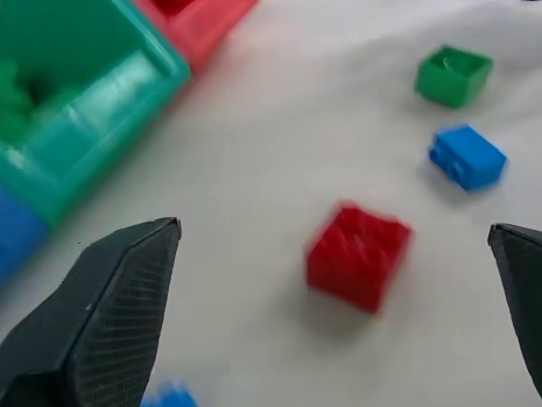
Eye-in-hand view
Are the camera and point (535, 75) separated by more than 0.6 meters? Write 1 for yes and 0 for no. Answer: 0
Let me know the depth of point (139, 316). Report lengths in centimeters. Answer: 7.9 centimeters
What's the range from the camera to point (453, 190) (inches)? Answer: 8.7 inches
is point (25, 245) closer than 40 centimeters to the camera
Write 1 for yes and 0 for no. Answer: 1
